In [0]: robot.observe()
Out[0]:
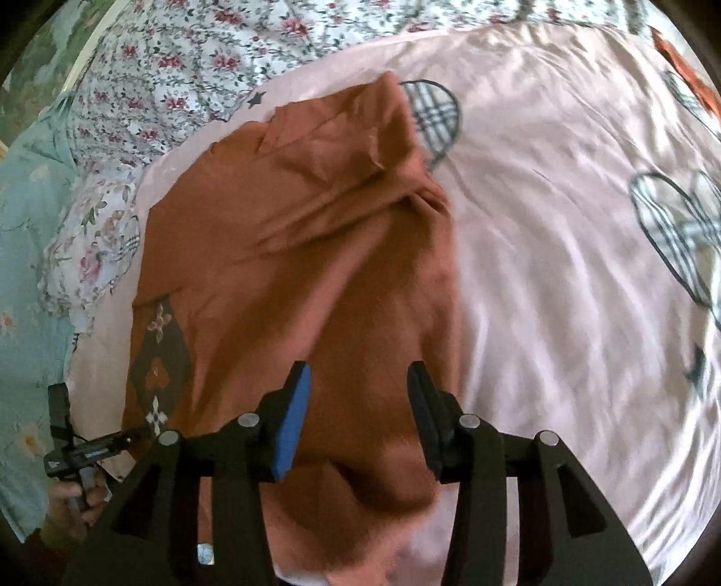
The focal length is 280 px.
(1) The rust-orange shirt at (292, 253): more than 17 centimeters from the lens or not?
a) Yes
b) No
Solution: a) Yes
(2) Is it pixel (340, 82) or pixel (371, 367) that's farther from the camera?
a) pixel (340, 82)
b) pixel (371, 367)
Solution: a) pixel (340, 82)
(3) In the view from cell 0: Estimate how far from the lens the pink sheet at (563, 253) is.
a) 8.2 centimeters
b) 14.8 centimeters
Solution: b) 14.8 centimeters
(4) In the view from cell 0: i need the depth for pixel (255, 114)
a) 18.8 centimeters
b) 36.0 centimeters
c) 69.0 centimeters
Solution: b) 36.0 centimeters
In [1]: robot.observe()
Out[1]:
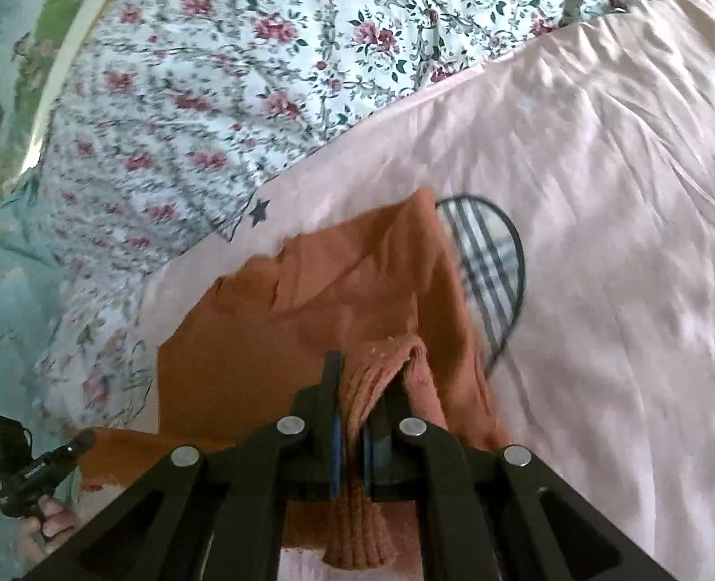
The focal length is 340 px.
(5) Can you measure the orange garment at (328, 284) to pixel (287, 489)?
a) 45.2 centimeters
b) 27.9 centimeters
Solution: b) 27.9 centimeters
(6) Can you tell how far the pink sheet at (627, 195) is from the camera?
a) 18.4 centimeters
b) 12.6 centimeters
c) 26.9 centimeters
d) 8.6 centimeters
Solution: a) 18.4 centimeters
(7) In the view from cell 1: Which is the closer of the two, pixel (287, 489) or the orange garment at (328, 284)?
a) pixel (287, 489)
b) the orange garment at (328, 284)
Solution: a) pixel (287, 489)
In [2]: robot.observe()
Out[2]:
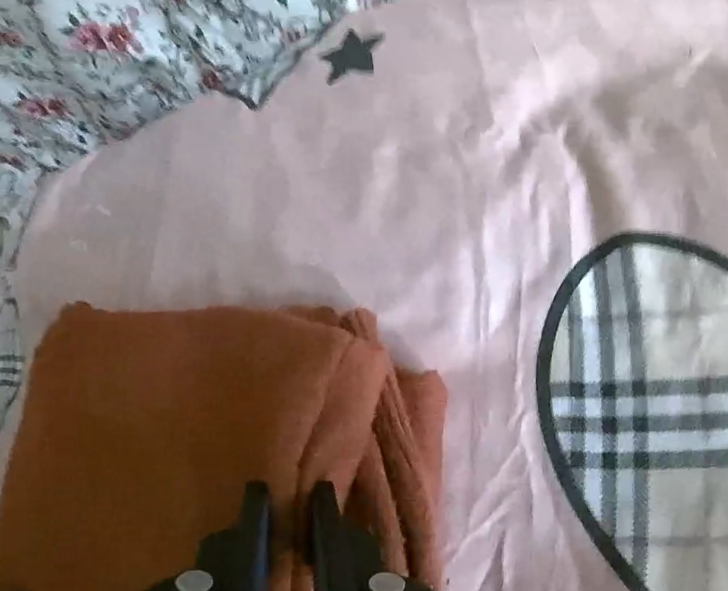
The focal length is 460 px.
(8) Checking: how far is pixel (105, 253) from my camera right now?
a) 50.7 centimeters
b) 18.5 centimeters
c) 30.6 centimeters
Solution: c) 30.6 centimeters
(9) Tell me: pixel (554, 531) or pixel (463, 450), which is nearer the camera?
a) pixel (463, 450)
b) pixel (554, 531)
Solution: b) pixel (554, 531)
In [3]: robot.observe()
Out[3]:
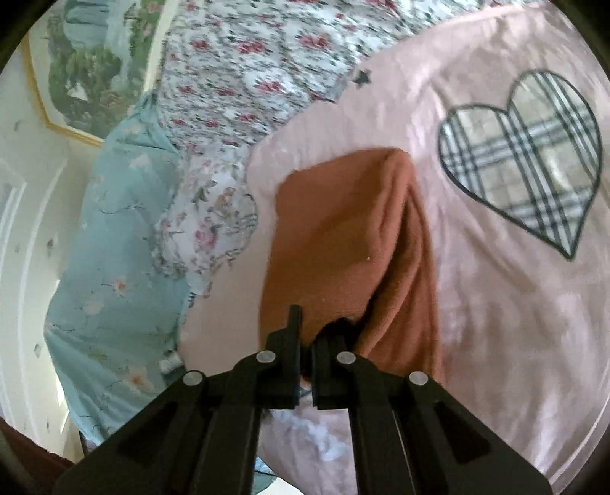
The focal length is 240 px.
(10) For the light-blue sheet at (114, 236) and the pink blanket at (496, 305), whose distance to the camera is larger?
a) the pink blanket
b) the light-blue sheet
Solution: b) the light-blue sheet
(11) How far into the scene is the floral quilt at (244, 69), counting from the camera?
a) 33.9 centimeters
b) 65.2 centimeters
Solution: a) 33.9 centimeters
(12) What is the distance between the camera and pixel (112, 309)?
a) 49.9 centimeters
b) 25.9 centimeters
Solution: a) 49.9 centimeters
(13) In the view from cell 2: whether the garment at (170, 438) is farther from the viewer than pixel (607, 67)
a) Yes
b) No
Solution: b) No
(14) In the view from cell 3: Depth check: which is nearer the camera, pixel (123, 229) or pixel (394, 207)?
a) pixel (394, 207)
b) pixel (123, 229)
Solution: a) pixel (394, 207)
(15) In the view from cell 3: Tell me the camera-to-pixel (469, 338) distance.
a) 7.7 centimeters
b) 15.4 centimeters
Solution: b) 15.4 centimeters
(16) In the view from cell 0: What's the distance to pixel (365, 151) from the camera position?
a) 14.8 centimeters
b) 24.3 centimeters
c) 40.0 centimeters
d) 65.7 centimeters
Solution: b) 24.3 centimeters
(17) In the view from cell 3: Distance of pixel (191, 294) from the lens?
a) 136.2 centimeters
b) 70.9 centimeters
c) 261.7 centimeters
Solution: b) 70.9 centimeters
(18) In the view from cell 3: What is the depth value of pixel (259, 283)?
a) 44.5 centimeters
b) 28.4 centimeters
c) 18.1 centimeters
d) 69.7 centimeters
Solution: a) 44.5 centimeters
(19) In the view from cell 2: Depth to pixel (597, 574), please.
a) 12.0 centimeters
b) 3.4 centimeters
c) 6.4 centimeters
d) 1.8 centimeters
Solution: a) 12.0 centimeters
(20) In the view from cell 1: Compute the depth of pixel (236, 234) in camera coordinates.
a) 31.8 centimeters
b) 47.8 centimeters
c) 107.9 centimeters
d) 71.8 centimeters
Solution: b) 47.8 centimeters
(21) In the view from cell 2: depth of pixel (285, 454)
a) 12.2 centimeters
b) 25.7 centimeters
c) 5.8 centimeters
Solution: a) 12.2 centimeters
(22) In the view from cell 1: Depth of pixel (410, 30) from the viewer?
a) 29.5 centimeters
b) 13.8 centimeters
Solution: a) 29.5 centimeters
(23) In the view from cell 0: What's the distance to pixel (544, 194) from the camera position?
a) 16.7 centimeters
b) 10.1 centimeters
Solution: a) 16.7 centimeters
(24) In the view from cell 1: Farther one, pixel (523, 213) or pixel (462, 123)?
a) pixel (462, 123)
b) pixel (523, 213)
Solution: a) pixel (462, 123)
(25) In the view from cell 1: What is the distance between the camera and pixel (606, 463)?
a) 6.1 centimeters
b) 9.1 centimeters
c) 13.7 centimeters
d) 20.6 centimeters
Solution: c) 13.7 centimeters
